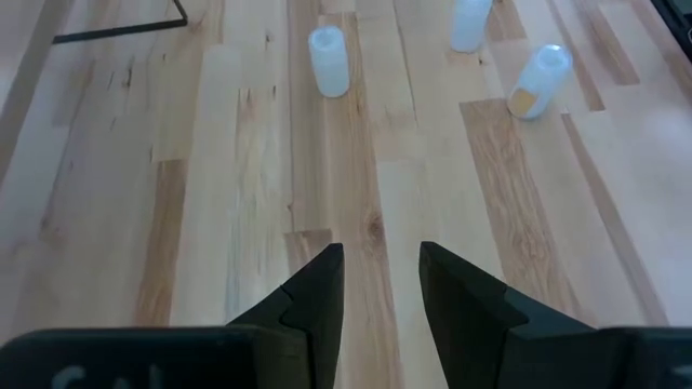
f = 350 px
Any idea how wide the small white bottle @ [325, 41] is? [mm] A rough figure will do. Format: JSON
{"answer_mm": 33}
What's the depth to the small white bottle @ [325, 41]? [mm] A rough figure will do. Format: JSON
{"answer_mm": 303}
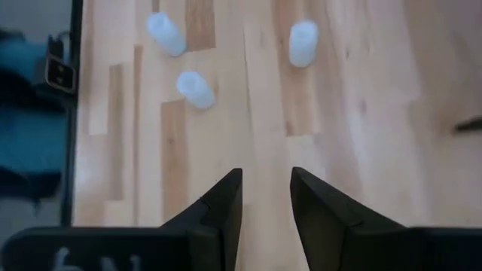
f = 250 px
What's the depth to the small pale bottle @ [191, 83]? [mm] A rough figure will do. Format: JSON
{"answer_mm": 303}
